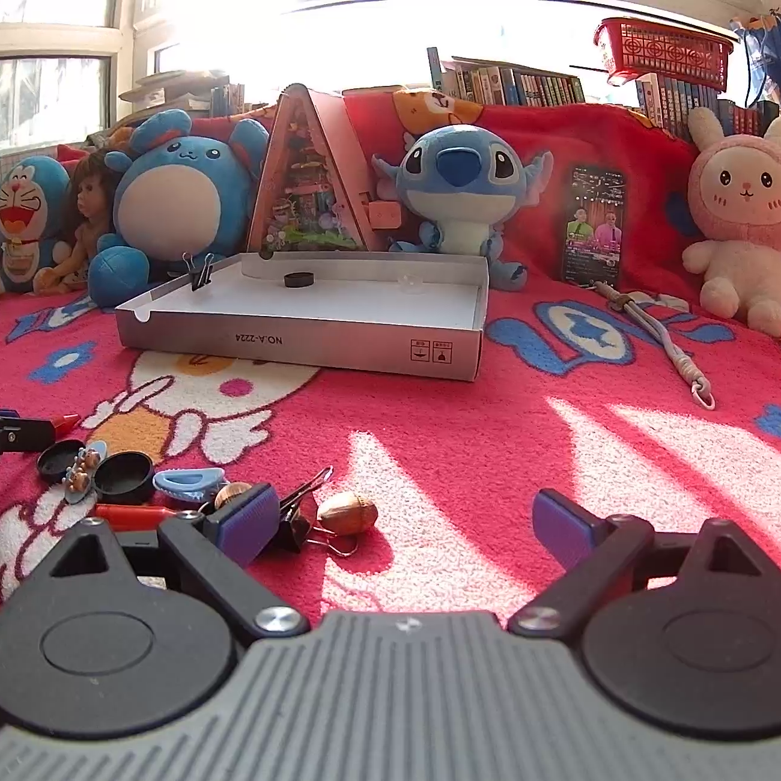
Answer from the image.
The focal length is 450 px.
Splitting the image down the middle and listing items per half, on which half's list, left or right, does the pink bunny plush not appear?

Left.

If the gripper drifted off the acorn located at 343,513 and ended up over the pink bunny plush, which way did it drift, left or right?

Right.

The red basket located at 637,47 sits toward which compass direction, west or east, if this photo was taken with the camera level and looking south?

West.

